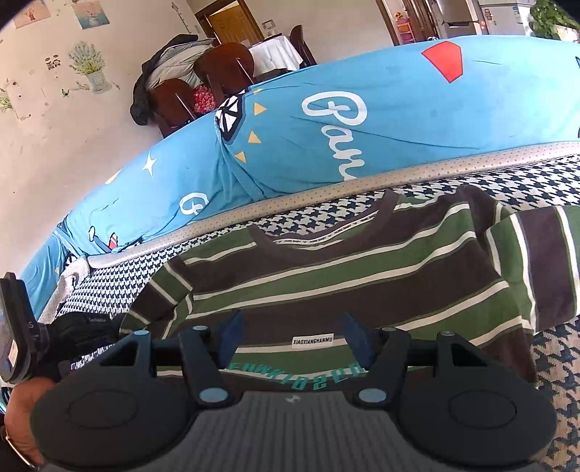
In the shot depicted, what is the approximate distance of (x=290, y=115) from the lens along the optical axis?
34.2 centimetres

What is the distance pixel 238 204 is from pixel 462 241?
33.6cm

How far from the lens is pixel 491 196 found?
238 mm

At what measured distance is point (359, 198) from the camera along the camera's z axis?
33.7cm

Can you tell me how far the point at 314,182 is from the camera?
38.1 cm

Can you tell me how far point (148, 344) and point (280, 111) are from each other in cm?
35.3

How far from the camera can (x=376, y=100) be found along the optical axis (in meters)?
0.300

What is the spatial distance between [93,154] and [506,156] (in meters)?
1.716

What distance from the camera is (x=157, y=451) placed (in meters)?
0.036

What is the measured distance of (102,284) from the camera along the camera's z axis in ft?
1.708

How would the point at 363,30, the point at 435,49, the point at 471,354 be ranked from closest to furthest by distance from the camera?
the point at 471,354
the point at 435,49
the point at 363,30

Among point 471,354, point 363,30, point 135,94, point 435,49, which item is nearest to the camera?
point 471,354

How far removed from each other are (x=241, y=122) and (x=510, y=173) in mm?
384

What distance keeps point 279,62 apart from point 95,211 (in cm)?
153.6

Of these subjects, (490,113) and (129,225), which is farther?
(129,225)

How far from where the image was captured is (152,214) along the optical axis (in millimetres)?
507

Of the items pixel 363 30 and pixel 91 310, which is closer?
pixel 91 310

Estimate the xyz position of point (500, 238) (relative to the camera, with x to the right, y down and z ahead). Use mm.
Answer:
(185, -12, 187)

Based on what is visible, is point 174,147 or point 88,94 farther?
point 88,94

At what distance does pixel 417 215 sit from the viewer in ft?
0.843

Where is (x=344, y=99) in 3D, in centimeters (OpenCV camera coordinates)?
(6.9, -20.1, 31.2)

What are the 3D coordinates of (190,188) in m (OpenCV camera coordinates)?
(-0.180, -0.113, 0.448)

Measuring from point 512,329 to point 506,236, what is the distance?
0.283 feet
